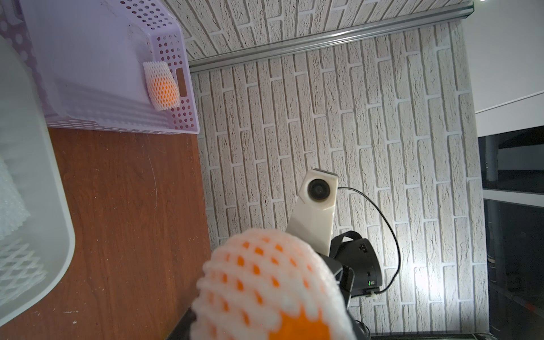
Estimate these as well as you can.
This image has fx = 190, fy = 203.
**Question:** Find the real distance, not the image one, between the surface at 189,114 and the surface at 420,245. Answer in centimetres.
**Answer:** I get 82.8 cm.

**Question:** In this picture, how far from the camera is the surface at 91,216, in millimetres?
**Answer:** Approximately 294 mm.

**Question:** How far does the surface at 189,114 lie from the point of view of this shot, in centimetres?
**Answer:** 49.8 cm from the camera.

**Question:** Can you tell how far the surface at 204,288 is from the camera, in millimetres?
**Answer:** Somewhere near 72 mm.

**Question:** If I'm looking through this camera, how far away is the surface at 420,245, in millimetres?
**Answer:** It's about 650 mm away.

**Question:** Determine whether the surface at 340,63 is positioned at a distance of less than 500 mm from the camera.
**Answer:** No

